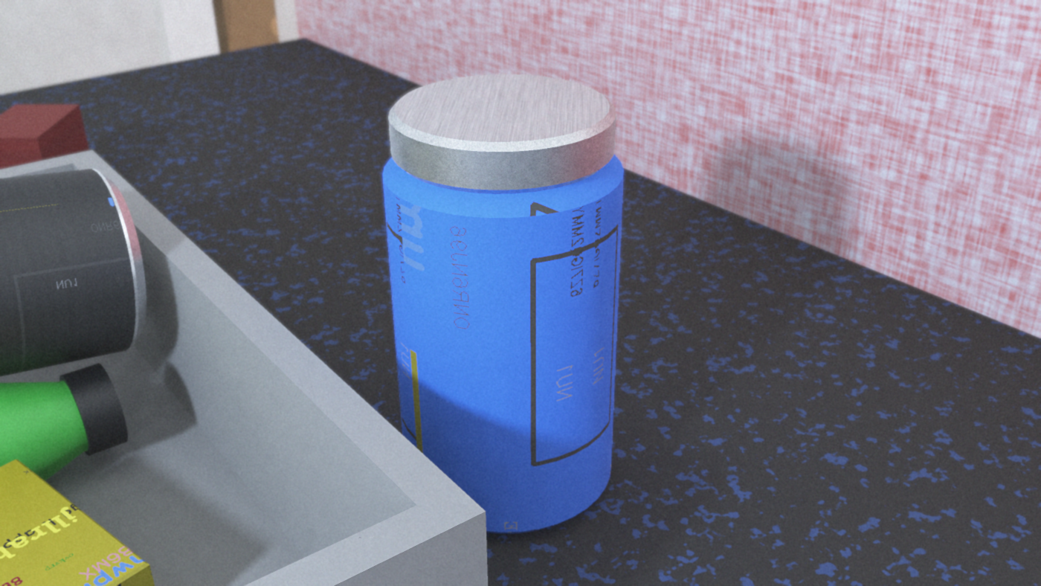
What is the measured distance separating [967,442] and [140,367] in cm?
32.9

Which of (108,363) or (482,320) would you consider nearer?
(482,320)

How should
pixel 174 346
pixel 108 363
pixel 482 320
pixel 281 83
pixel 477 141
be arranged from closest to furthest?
pixel 477 141
pixel 482 320
pixel 174 346
pixel 108 363
pixel 281 83

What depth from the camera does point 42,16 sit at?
2.505 m

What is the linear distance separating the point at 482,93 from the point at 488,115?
0.021 metres

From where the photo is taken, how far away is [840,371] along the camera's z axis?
426 millimetres

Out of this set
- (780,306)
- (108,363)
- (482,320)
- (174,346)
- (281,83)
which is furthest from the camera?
(281,83)

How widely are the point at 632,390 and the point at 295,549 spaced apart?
0.151 metres

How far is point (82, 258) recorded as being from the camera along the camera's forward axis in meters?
0.333

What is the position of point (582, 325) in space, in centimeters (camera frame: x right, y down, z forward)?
(1.9, 1.0, 30.6)

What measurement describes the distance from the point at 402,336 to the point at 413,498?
8.6 centimetres

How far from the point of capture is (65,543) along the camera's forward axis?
0.291 metres

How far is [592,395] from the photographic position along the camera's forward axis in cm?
32.3

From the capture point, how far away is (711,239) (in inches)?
21.20

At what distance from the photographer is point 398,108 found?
0.983ft

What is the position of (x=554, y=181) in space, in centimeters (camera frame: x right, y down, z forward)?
(0.9, -3.1, 28.1)

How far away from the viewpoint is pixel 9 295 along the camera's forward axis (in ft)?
1.053

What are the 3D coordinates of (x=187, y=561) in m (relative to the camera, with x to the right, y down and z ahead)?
(-0.106, 0.085, 0.326)

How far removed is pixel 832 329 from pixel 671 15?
8.07 inches

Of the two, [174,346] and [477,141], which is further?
[174,346]

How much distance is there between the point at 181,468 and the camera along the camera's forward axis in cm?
36.8

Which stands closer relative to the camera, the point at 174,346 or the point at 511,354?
the point at 511,354

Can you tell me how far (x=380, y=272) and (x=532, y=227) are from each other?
23.8cm
